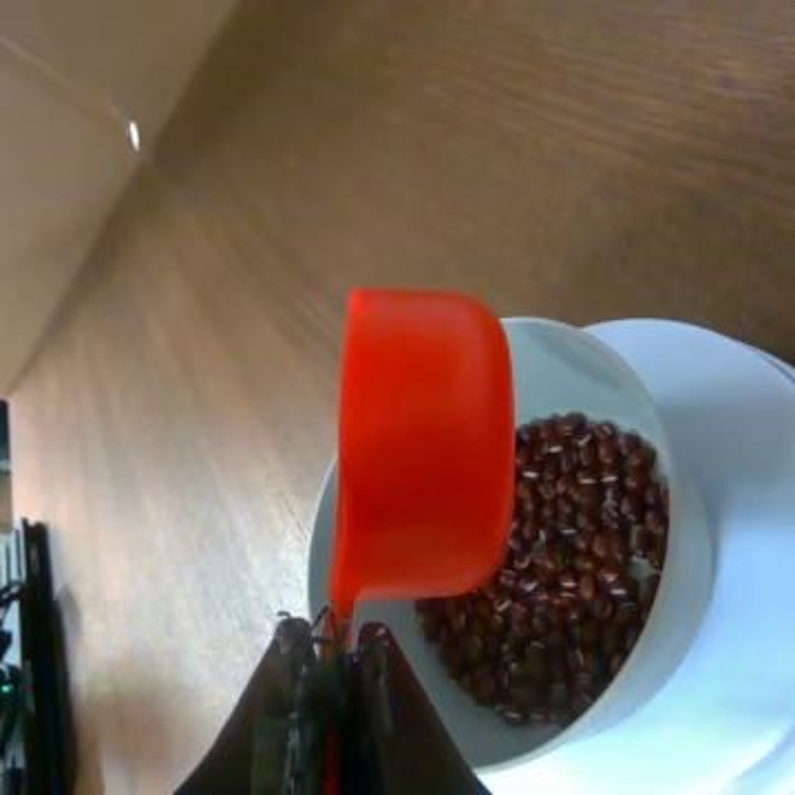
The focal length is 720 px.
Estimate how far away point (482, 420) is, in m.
0.100
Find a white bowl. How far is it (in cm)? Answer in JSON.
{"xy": [570, 372], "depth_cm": 20.6}
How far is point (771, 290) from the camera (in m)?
0.240
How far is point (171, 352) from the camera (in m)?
0.605
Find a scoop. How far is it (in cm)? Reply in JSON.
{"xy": [425, 400], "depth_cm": 10.0}
